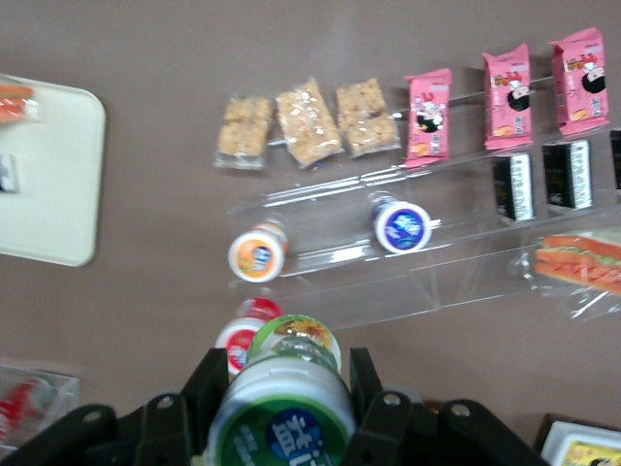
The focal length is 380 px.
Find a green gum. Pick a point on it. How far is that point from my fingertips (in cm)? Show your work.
Where the fingertips would meet: at (291, 362), depth ≈ 15.5 cm
Green gum: at (286, 403), depth ≈ 12.2 cm
Ahead = object depth - fingertip depth = 12.2 - 15.5 = -3.3 cm
Right of the fingertips ≈ 0.1 cm
Down from the fingertips ≈ 0.2 cm
Distance = √(ahead² + right² + down²) = √((-3.3)² + 0.1² + 0.2²) = 3.3 cm
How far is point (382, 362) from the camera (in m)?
0.598
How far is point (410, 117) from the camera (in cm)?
47.8
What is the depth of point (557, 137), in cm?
51.1
